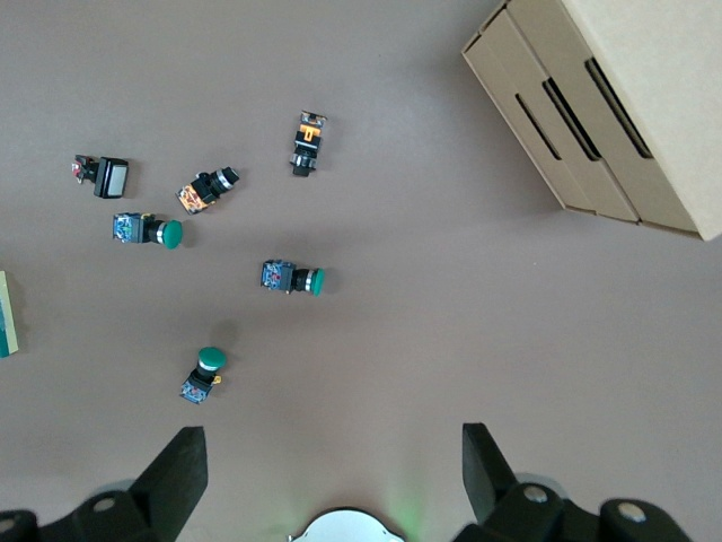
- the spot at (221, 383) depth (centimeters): 64.1
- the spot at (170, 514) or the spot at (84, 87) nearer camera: spot at (170, 514)
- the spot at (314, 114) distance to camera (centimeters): 52.5
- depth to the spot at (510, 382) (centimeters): 63.8
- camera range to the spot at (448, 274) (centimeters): 60.0
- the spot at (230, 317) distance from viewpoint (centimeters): 61.6
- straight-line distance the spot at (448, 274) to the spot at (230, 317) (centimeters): 31.0
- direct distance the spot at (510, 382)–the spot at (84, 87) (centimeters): 69.6
